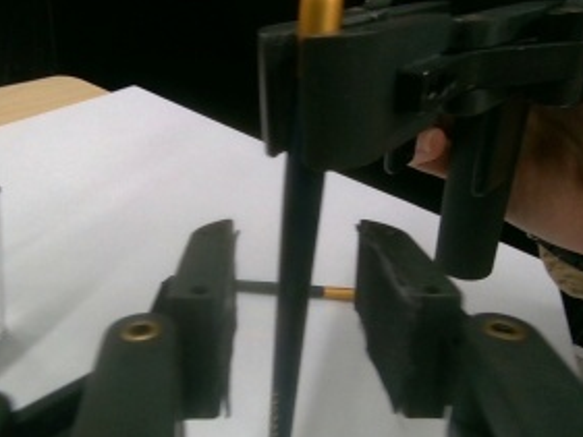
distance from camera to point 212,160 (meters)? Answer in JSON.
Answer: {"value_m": 0.435}
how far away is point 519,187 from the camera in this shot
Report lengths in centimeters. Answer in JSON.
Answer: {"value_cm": 19.1}
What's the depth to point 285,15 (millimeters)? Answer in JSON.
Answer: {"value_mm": 753}
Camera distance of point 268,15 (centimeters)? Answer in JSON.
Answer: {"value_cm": 76.2}
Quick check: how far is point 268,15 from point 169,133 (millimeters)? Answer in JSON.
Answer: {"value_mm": 409}
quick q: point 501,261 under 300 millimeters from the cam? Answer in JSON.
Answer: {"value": false}
